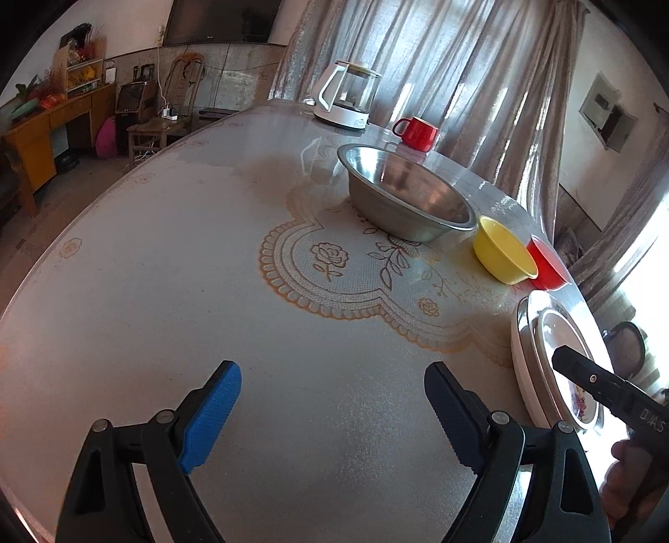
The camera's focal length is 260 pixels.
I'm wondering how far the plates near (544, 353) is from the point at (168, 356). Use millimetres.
285 mm
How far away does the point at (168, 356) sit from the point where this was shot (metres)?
0.121 m
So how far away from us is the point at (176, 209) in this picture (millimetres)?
195 mm
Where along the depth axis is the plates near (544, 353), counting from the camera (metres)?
0.166 m
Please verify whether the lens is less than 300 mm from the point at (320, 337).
Yes
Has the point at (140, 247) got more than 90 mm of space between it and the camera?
Yes
